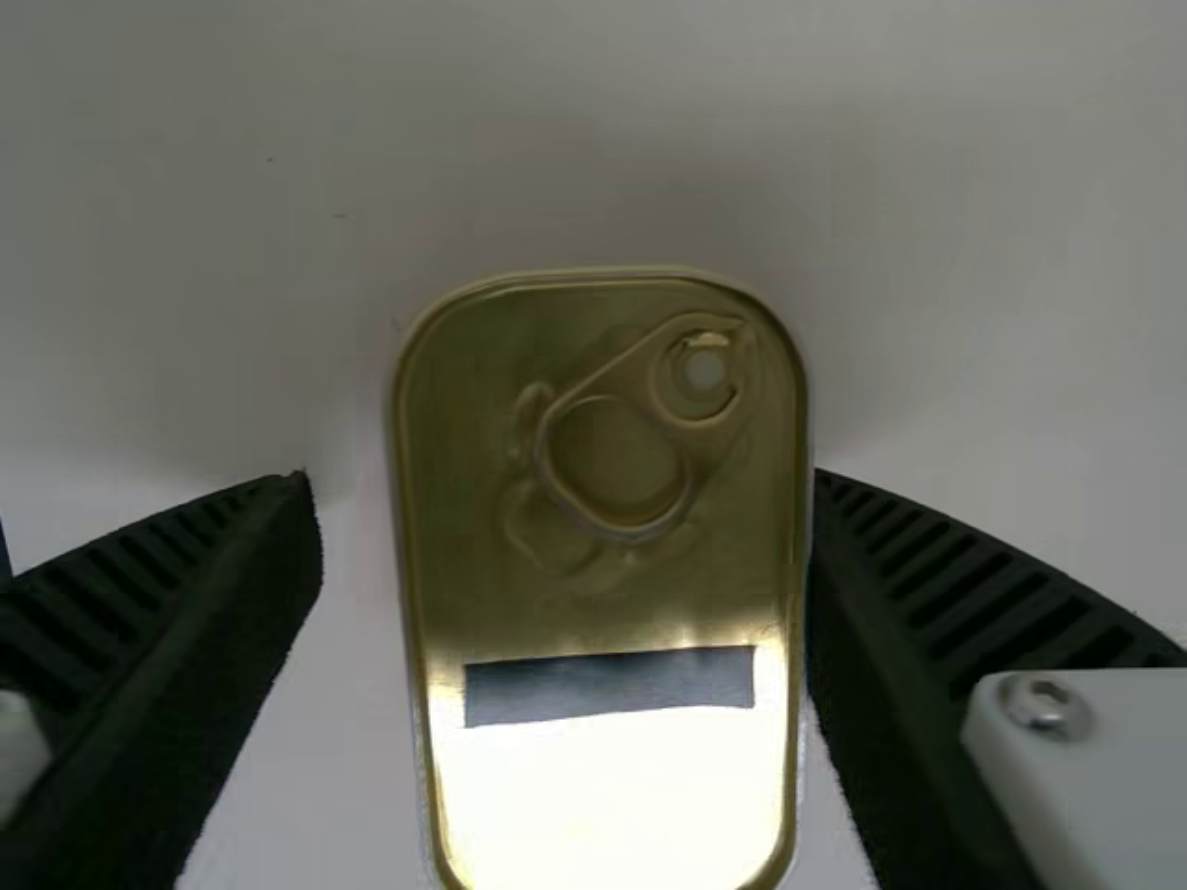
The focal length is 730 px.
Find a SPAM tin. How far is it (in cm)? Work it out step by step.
Location: (601, 594)
Edge pixels: (401, 580), (804, 580)
Size in pixels = 804 − 401 = 403 px
Physical size ≈ 5.7 cm
Depth = focal length × physical size / size in pixels = 730 × 5.7 / 403 = 10.3 cm
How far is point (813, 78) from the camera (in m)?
0.135
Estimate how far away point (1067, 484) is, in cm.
15.5
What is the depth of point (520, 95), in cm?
13.3
